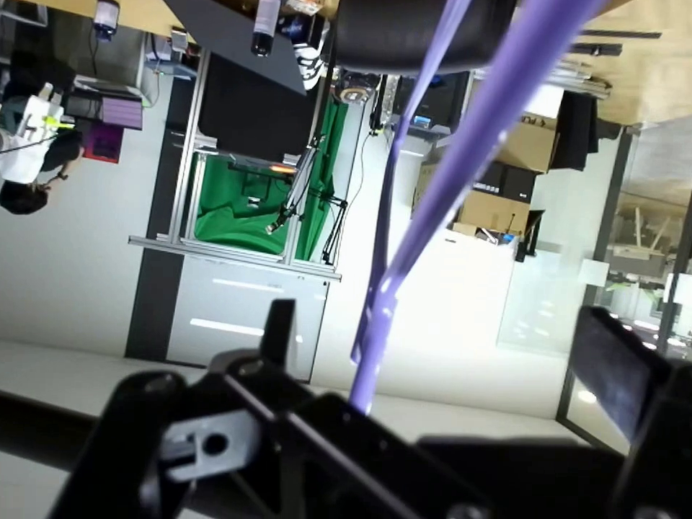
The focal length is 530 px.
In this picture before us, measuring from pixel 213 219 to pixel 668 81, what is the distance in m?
3.205

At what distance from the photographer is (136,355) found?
424.5cm

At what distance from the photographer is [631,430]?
13.2cm

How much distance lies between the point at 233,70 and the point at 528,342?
336.2 centimetres

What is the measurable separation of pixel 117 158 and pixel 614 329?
4.229 metres

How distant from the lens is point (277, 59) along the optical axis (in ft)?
5.488

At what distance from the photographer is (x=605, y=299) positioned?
448.7 cm

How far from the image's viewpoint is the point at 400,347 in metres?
4.401

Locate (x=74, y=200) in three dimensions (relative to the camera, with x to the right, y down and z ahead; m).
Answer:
(-2.041, -0.442, 3.951)

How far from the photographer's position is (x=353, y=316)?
14.417 feet

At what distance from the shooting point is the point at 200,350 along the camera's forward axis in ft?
14.140

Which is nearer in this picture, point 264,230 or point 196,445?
point 196,445

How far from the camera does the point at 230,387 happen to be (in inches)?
4.33

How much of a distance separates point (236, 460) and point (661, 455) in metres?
0.082

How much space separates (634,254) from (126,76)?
13.470 feet

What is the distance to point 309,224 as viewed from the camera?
3.451 meters

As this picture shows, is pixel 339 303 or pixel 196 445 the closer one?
pixel 196 445

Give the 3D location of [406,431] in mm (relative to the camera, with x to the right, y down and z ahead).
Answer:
(442, 1269, 3898)

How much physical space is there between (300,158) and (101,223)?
2.329m

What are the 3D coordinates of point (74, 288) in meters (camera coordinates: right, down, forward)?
(-2.104, 0.227, 4.069)

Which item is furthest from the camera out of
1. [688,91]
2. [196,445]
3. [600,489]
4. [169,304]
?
[169,304]

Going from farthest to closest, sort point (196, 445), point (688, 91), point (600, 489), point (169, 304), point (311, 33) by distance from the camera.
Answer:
point (169, 304)
point (688, 91)
point (311, 33)
point (196, 445)
point (600, 489)

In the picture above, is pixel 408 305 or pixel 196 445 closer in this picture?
pixel 196 445
